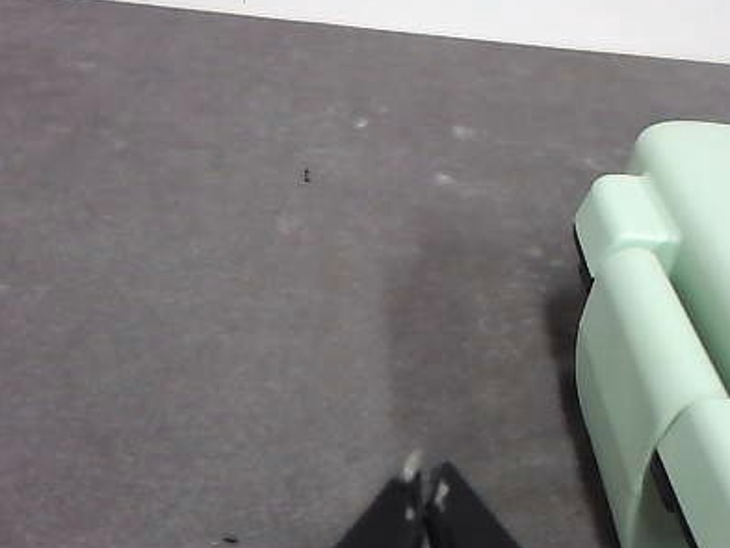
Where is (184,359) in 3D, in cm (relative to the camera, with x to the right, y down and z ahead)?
(-6.7, 3.2, 31.9)

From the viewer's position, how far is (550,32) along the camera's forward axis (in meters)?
0.680

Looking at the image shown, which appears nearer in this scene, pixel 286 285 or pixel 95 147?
pixel 286 285

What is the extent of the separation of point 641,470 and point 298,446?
11.6 cm

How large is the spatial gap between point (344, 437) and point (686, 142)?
16.8cm

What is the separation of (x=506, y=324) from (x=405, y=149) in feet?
0.569

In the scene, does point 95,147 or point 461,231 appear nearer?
point 461,231

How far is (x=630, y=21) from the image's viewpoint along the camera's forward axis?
0.675m

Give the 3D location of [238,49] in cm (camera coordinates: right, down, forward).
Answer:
(-8.9, -16.0, 61.2)

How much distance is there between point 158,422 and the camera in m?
0.290

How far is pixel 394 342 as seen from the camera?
0.337m

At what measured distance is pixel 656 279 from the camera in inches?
10.10

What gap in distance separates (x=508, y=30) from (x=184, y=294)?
429mm

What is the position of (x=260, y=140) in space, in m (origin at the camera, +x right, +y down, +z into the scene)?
(-0.059, -0.076, 0.486)

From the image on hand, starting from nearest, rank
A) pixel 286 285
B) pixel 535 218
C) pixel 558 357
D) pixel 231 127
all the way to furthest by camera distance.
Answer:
pixel 558 357, pixel 286 285, pixel 535 218, pixel 231 127

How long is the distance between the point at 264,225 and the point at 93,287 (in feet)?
0.287

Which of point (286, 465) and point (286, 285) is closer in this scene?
point (286, 465)

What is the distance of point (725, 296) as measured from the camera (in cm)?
23.7

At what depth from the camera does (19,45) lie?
572 mm

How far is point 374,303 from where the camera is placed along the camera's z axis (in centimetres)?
36.0

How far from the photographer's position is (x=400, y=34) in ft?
2.231

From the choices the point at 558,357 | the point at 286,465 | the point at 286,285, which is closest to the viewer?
the point at 286,465

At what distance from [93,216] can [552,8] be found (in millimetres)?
427
